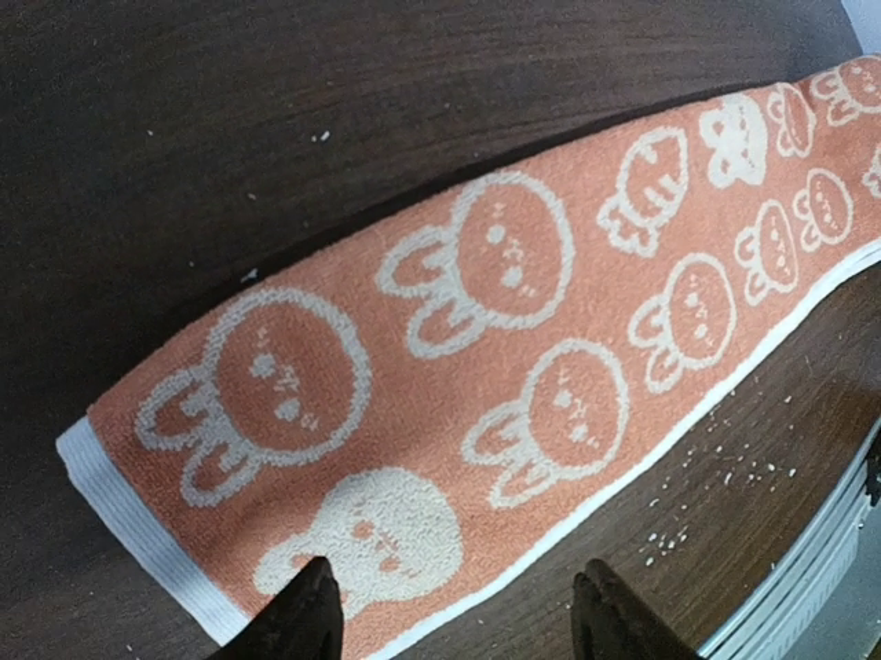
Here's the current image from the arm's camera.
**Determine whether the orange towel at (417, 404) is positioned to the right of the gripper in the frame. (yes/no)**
no

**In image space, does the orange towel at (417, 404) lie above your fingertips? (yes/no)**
Yes.

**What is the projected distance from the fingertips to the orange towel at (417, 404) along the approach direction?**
Moving straight along its axis, the tool tip reaches the level of the orange towel at (417, 404) after 2.2 inches.

